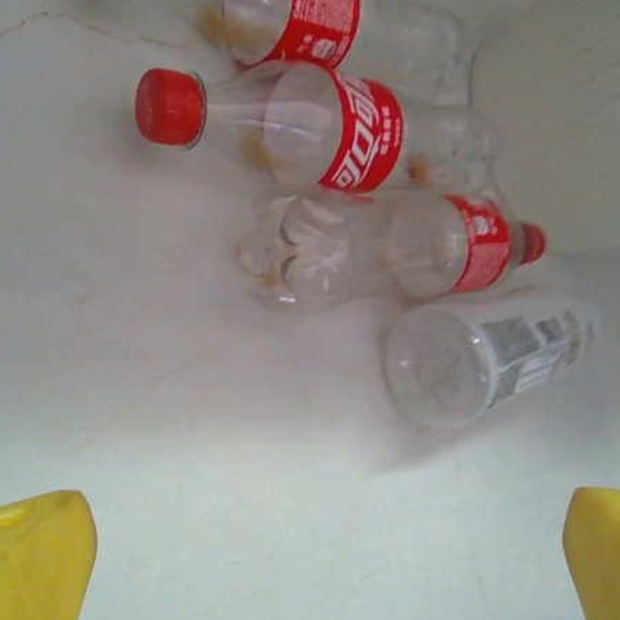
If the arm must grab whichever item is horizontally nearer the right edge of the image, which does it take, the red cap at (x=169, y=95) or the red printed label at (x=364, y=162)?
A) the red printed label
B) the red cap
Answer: A
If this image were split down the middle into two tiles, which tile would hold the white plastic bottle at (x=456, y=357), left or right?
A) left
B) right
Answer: B
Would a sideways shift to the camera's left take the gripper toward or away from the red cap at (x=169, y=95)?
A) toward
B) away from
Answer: A
